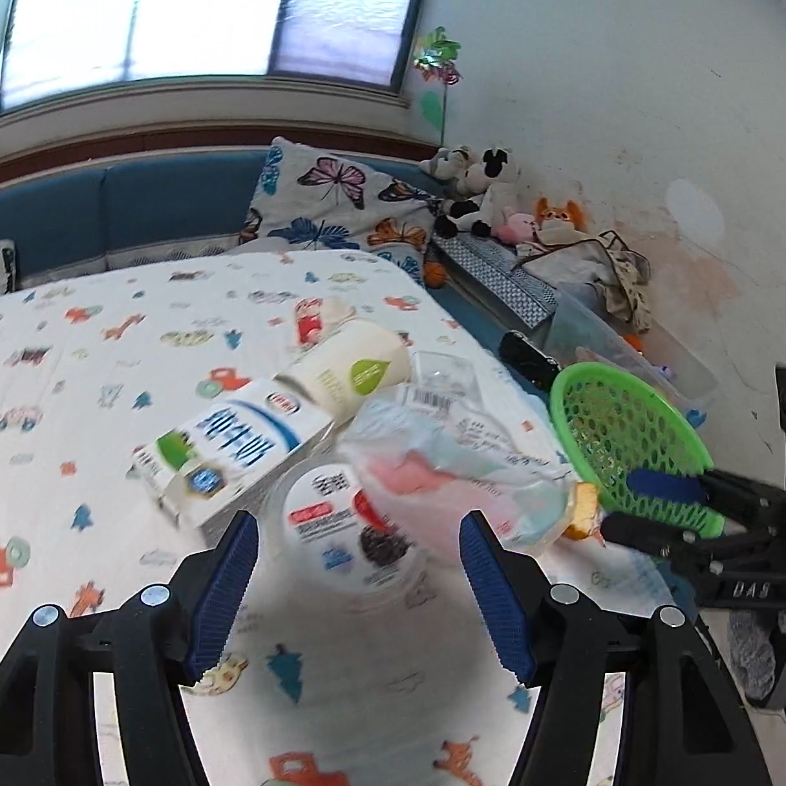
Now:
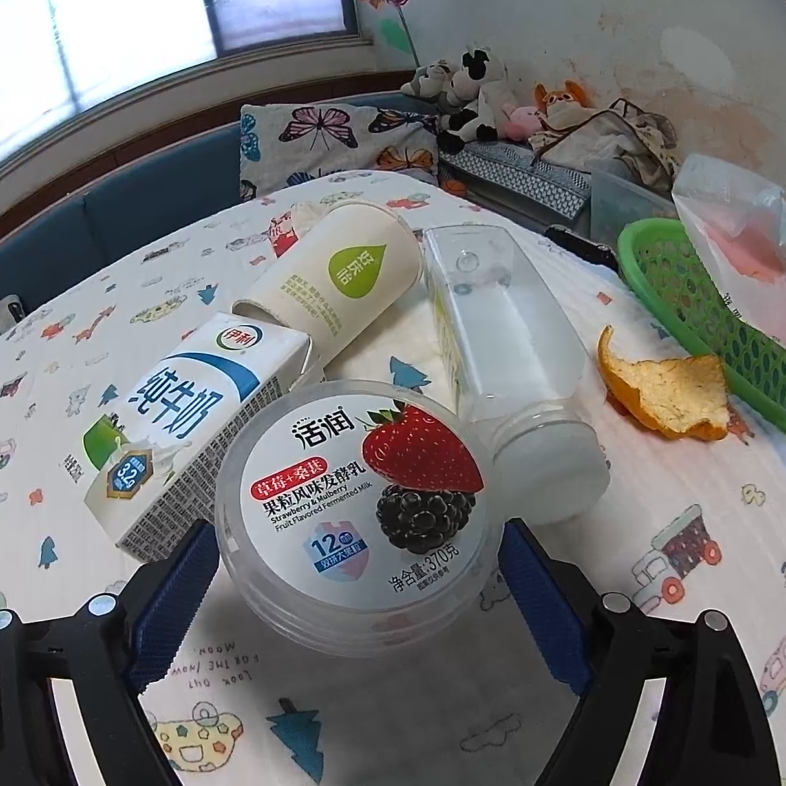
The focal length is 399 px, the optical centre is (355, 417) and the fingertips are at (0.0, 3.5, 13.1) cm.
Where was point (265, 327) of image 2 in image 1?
[302, 401]
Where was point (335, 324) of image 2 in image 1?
[346, 408]
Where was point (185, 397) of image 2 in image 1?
[244, 437]
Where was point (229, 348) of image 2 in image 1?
[275, 409]
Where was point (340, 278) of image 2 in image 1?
[356, 380]
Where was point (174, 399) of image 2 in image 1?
[235, 436]
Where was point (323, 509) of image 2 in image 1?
[330, 534]
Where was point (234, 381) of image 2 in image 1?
[282, 436]
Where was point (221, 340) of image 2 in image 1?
[269, 401]
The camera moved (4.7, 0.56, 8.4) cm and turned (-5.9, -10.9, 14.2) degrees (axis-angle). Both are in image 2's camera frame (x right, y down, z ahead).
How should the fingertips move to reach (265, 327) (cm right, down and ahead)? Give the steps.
Same point in image 1: (302, 401)
Lens distortion: small
With the camera's turn undone = (302, 401) rotated by (5.9, 10.9, -14.2) degrees = (370, 364)
Shift in x = 370 - 265 = 105 px
Pixels from centre = 370 - 355 = 15 px
Depth = (focal length · move right - pixels from centre · move ahead) / shift = (399 · 4.7 - 15 · 8.4) / 105 = (1875.3 - 126) / 105 = 1749.3 / 105 = 16.7 cm
Right of the camera ≈ -3.9 cm
Down from the camera ≈ -3.9 cm
From the fingertips = (right, down, depth) - fingertips = (-3.9, -3.9, 16.7) - (0.0, 3.5, 13.1) = (-3.9, -7.4, 3.6) cm
Between the fingers? no
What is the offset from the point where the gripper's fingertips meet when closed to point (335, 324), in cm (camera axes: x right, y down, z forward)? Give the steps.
Same point in image 1: (346, 408)
Lens distortion: small
With the camera's turn undone = (346, 408) rotated by (5.9, 10.9, -14.2) degrees = (415, 360)
Shift in x = 415 - 335 = 80 px
Pixels from centre = 415 - 355 = 60 px
Depth = (focal length · move right - pixels from centre · move ahead) / shift = (399 · 4.7 - 60 · 8.4) / 80 = (1875.3 - 504) / 80 = 1371.3 / 80 = 17.1 cm
Right of the camera = (x - centre x) · depth / focal length = (335 - 355) · 17.1 / 399 = -0.9 cm
Down from the camera = (y - centre y) · depth / focal length = (324 - 417) · 17.1 / 399 = -4.0 cm
From the fingertips = (right, down, depth) - fingertips = (-0.9, -4.0, 17.1) - (0.0, 3.5, 13.1) = (-0.9, -7.5, 4.0) cm
Between the fingers? no
